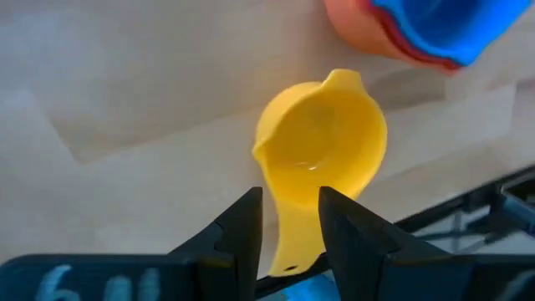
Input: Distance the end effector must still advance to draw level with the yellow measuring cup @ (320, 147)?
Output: 7.0cm
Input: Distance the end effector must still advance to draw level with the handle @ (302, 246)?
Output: 4.5cm
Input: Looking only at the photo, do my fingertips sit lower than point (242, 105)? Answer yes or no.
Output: Yes
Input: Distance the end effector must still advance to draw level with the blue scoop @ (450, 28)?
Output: 4.5cm
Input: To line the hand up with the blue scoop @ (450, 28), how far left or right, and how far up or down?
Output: Right 7.6cm and up 6.8cm
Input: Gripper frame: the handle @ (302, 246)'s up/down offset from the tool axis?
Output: Down 5.9cm
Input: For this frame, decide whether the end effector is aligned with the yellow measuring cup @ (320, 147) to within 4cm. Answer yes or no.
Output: Yes
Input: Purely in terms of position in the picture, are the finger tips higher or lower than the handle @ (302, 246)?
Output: Higher
